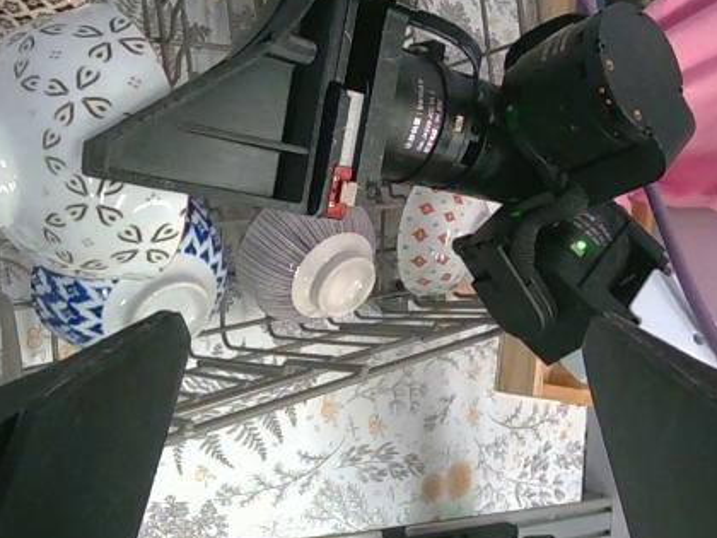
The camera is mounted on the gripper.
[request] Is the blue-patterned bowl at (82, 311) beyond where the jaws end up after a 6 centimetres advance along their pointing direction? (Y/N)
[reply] Y.
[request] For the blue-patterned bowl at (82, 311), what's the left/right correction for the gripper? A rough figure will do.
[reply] Left by 17 centimetres.
